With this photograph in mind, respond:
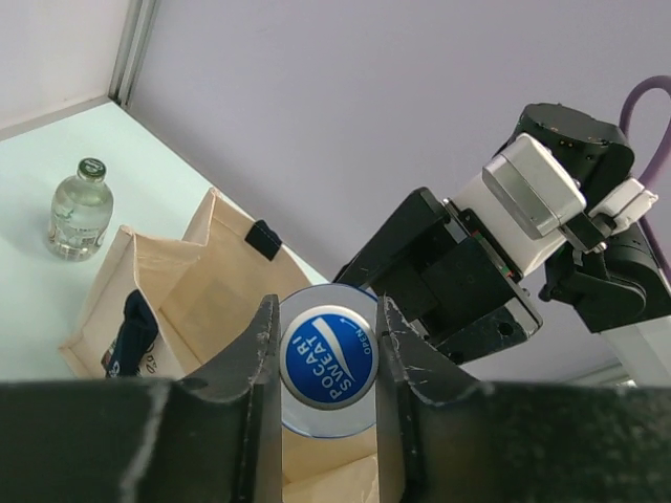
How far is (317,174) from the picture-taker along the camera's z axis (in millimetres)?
753

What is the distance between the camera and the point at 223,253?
0.474 metres

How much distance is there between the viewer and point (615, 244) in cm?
29.4

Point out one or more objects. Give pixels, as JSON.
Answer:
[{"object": "blue cap", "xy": [330, 356]}]

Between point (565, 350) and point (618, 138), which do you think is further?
point (565, 350)

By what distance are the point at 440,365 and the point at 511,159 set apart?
14.4cm

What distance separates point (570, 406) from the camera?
33 mm

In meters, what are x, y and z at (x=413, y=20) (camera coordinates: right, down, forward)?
(0.104, -0.328, 0.569)

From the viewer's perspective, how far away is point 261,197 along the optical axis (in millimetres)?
825

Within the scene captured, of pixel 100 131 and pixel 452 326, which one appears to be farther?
pixel 100 131

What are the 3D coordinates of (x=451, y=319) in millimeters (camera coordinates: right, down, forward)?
(68, 39, 248)

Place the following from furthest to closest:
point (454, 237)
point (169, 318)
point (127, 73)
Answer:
1. point (127, 73)
2. point (169, 318)
3. point (454, 237)

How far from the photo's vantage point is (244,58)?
683 millimetres

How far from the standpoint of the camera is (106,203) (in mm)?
512

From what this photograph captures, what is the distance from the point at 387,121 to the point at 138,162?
0.436 m

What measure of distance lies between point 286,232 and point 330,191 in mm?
146

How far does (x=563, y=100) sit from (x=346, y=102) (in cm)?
31.6

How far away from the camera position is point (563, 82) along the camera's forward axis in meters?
0.544
